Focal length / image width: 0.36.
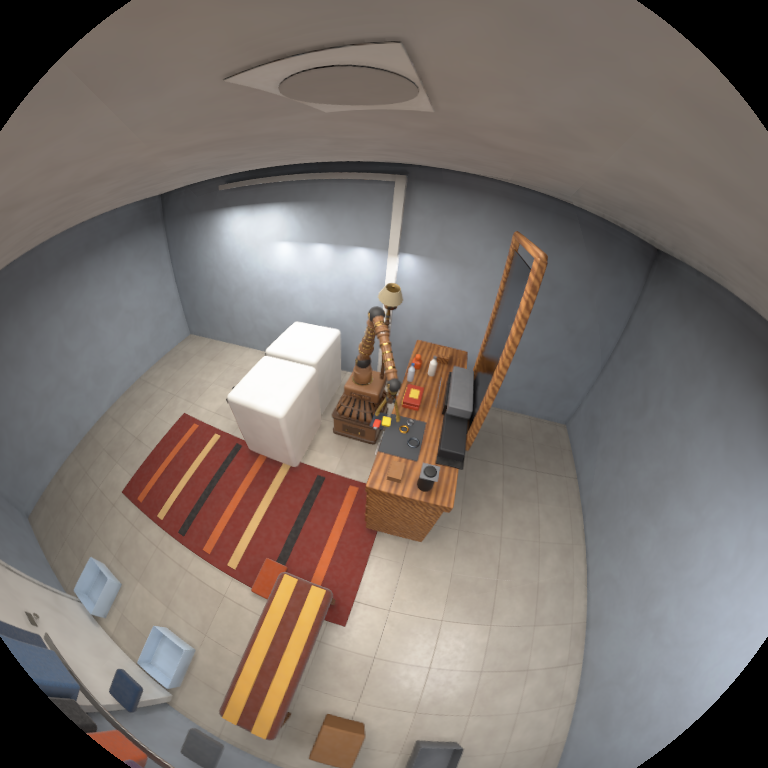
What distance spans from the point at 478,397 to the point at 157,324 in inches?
197.38

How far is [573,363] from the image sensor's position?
112.76 inches

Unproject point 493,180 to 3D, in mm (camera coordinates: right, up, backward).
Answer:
(1019, 1894, -1950)

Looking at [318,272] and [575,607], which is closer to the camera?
[575,607]

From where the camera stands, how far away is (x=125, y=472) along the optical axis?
2.20 m

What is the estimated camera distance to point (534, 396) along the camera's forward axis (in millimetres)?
3336

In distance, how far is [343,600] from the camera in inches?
69.19

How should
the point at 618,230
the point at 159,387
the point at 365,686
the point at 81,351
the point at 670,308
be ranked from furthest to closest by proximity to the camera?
the point at 159,387, the point at 81,351, the point at 618,230, the point at 670,308, the point at 365,686

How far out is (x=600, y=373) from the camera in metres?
2.79

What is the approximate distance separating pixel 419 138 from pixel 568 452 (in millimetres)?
3786

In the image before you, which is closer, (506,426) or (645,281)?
(645,281)

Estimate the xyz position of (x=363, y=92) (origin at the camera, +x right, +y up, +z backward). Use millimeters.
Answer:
(-42, 598, -340)

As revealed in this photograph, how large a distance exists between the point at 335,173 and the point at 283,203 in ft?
2.60

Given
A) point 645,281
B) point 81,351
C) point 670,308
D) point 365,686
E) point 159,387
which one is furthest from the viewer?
point 159,387

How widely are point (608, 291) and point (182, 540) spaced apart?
198.62 inches

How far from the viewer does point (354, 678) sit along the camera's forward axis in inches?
48.94

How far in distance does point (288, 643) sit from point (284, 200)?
4.01 metres

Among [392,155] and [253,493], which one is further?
[253,493]

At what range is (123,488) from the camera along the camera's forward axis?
6.730 ft

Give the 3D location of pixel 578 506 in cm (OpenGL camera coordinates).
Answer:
(228.8, -144.1, -247.3)

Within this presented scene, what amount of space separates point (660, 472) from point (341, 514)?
293.7 cm

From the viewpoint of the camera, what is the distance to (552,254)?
7.256ft

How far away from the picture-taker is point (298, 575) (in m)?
1.87
